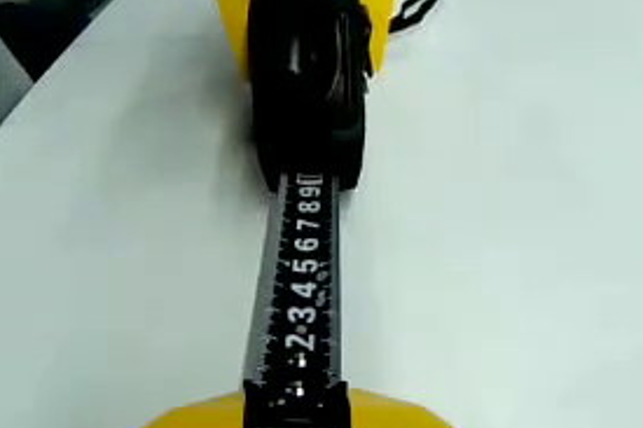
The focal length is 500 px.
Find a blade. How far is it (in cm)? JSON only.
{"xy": [291, 373], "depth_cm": 12.3}
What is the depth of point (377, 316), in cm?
16.5
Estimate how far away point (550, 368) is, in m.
0.141
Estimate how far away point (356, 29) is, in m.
0.187
